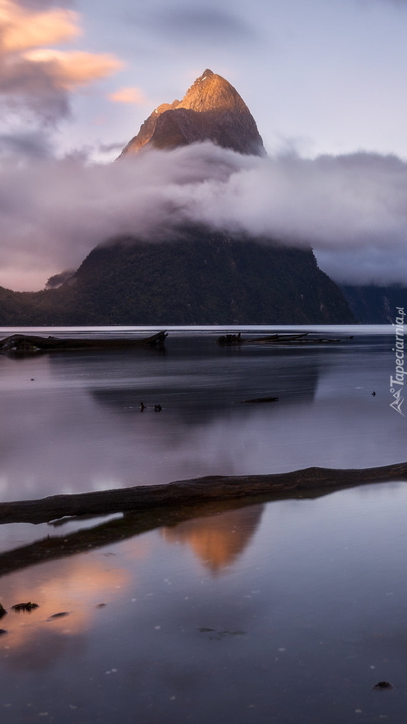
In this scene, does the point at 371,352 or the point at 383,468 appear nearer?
the point at 383,468

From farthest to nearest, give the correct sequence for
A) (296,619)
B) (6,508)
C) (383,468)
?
(383,468)
(6,508)
(296,619)

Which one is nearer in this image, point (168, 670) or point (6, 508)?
point (168, 670)

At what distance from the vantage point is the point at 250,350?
7031cm

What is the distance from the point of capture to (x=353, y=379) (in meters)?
36.4

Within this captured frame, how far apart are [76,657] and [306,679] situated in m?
1.92

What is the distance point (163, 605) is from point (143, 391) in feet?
79.6

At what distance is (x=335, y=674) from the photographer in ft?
18.1

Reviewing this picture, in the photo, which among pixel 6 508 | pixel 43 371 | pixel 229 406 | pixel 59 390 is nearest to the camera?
pixel 6 508

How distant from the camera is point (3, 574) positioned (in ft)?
25.2

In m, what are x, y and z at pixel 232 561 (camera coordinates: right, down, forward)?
(0.34, 2.34, 8.08)

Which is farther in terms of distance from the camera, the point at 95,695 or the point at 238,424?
the point at 238,424

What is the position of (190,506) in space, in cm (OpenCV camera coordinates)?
(-20, 225, 1070)

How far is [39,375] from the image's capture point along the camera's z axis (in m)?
41.3

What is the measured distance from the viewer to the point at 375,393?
2952cm

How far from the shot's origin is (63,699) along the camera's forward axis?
5215 mm

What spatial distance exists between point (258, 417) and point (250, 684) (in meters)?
16.1

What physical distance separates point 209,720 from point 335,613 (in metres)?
2.11

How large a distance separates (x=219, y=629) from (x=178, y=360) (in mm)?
47684

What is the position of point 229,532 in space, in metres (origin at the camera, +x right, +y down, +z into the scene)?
(0.36, 2.31, 9.30)

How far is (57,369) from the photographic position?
45562mm

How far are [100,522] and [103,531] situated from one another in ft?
1.40

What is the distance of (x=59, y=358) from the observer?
58500 millimetres
